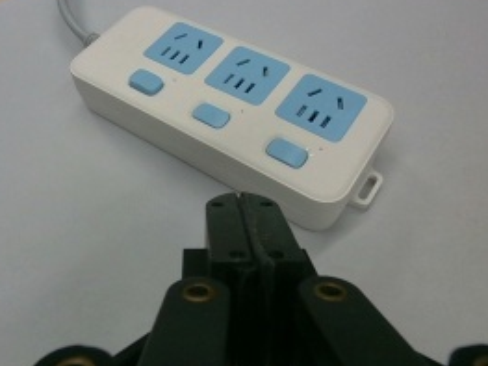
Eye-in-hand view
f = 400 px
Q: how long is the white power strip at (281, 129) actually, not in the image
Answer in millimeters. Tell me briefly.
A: Best guess, 175 mm.
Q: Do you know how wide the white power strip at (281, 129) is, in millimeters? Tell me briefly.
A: Maybe 73 mm.
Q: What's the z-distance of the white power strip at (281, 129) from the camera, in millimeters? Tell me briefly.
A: 190 mm or so.
